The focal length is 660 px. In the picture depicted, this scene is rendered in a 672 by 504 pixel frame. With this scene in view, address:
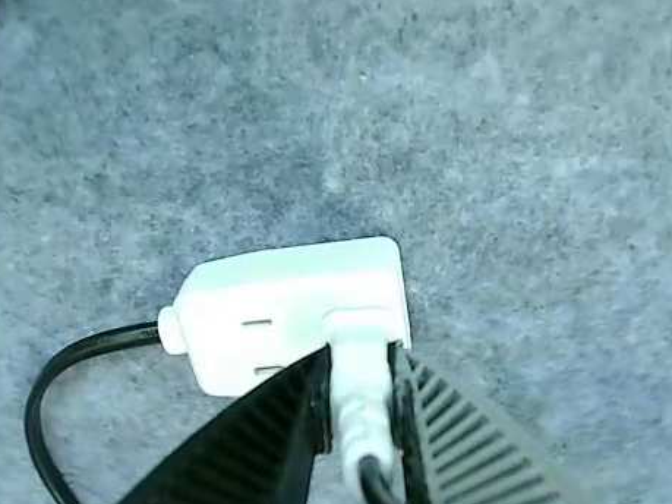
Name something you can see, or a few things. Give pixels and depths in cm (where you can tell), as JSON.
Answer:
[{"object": "outlet block", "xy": [280, 315]}, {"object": "plug", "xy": [356, 365], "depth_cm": 12.0}]

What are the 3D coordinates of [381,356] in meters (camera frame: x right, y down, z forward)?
(0.008, 0.020, 0.122)

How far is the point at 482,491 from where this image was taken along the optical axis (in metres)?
0.09

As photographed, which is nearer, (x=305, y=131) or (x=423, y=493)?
(x=423, y=493)

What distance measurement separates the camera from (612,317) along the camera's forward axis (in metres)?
0.15

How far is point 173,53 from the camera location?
0.14 meters

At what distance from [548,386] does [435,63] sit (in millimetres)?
85

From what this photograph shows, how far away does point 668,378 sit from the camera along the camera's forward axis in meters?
0.16

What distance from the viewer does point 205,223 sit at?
6.13 inches

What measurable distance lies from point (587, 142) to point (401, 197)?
4.0 centimetres

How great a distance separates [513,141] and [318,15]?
1.82 inches

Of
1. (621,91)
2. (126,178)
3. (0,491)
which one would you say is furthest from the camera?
(0,491)

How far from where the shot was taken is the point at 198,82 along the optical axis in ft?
0.46

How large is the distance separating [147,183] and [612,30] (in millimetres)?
102

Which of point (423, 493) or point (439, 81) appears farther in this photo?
point (439, 81)

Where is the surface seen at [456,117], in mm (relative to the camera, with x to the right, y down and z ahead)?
(25, -27, 135)

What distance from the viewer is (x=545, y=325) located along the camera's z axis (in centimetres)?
15.5

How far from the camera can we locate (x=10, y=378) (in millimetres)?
190
